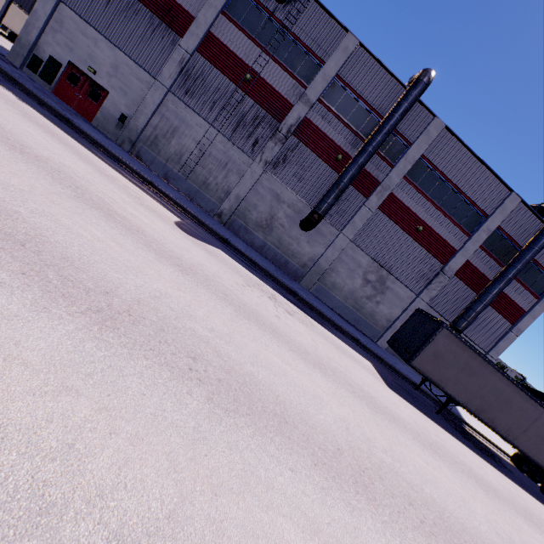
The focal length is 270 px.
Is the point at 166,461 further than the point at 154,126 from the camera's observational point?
No

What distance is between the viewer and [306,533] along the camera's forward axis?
312cm

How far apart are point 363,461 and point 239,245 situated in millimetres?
13120

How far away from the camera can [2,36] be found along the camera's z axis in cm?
3209

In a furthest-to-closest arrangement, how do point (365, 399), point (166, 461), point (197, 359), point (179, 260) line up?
point (365, 399) → point (179, 260) → point (197, 359) → point (166, 461)

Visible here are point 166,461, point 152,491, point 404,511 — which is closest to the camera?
point 152,491

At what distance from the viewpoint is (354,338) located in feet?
55.2

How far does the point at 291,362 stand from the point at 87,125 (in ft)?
60.7

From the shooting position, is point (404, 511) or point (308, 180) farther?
point (308, 180)

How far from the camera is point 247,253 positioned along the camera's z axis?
16109 mm

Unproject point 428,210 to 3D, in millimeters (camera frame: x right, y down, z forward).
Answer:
(11567, -4545, 20062)

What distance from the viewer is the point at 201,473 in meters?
2.88

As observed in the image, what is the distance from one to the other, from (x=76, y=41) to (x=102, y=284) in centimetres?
2189

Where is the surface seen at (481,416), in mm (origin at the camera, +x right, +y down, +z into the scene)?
(11338, 7796, 14719)

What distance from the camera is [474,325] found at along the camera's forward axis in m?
22.0

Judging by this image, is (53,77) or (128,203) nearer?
(128,203)

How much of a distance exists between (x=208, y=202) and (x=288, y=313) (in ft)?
38.1

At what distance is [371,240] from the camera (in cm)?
2036

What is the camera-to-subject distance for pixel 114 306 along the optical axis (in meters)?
4.23

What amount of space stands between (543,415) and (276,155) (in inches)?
859

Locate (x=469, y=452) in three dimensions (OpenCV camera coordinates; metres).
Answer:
(8.97, 8.20, 12.34)

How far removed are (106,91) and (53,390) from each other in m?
22.1

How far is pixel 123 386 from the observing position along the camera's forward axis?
3.14m
